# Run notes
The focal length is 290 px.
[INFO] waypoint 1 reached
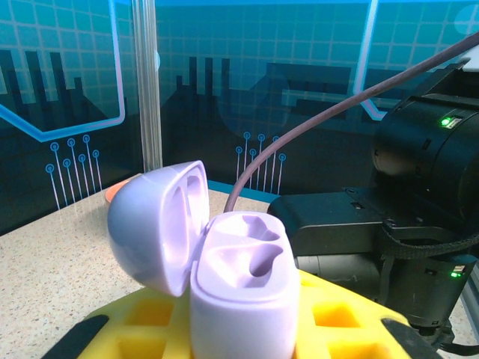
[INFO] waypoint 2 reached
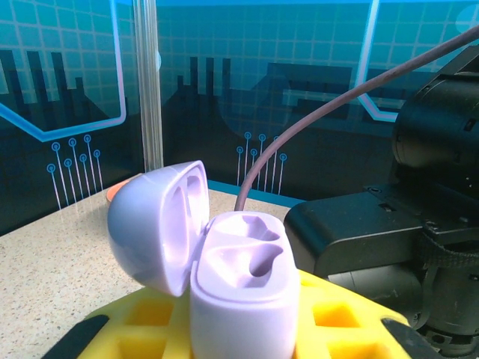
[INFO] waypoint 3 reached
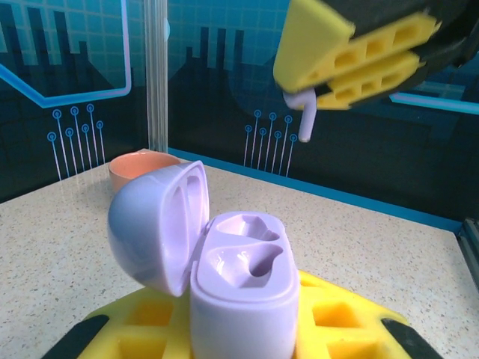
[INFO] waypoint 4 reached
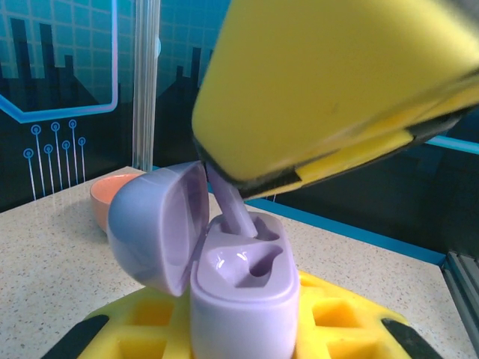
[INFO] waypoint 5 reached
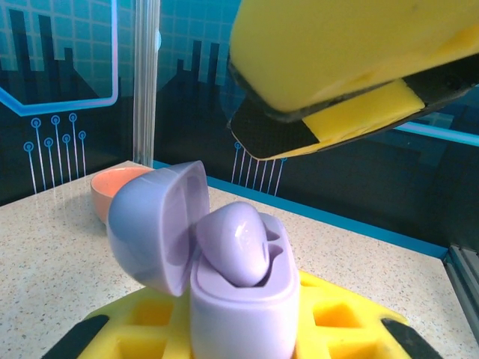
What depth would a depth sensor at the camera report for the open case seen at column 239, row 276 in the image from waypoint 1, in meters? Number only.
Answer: 0.064
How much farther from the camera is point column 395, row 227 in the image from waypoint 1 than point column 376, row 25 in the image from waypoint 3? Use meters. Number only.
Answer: 0.036
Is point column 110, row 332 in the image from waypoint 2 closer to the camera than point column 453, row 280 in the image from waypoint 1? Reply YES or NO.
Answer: YES
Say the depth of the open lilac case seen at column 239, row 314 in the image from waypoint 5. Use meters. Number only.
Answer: 0.045
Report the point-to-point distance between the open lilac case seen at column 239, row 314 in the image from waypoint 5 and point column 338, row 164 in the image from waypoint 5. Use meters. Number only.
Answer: 0.605
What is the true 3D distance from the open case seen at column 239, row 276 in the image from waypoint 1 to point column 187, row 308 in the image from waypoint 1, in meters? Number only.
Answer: 0.016
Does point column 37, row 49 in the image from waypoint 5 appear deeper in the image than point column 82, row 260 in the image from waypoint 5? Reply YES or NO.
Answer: YES
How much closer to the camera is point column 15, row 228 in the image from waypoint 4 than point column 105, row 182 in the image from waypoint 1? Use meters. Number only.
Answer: 0.255
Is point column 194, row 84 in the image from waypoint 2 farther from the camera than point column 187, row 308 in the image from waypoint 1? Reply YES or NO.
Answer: YES
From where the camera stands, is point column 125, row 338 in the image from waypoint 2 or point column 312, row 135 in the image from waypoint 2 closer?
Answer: point column 125, row 338 in the image from waypoint 2
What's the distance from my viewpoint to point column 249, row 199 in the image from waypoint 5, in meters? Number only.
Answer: 0.627
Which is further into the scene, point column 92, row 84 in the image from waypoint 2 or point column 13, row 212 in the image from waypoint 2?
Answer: point column 92, row 84 in the image from waypoint 2
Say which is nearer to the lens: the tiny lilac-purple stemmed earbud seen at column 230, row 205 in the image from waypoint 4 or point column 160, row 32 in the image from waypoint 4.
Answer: tiny lilac-purple stemmed earbud seen at column 230, row 205 in the image from waypoint 4
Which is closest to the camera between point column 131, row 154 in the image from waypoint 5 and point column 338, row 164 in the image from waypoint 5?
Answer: point column 338, row 164 in the image from waypoint 5
